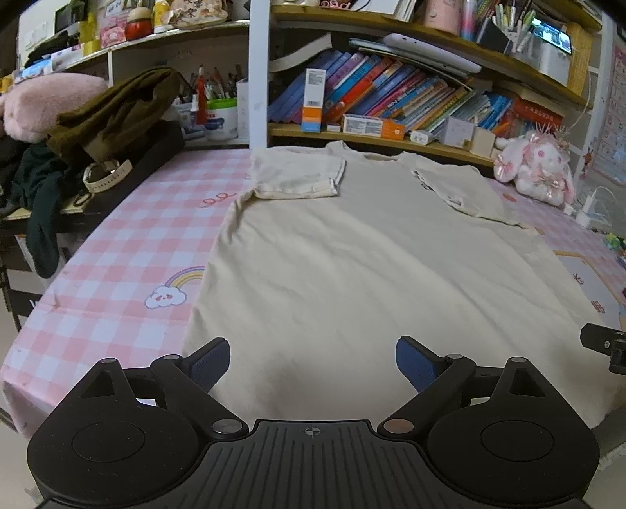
the surface at (354, 116) depth value: 23.1 inches
dist the surface at (216, 264) to the surface at (326, 386): 6.3 inches
nearest to cam (the surface at (390, 212)|the surface at (191, 63)): The surface at (390, 212)
sensor-to-surface at (513, 157) distance: 21.4 inches
measured distance the surface at (513, 157) to the surface at (354, 116): 15.6 inches
the surface at (326, 386) compared to the surface at (473, 44), nearer: The surface at (326, 386)
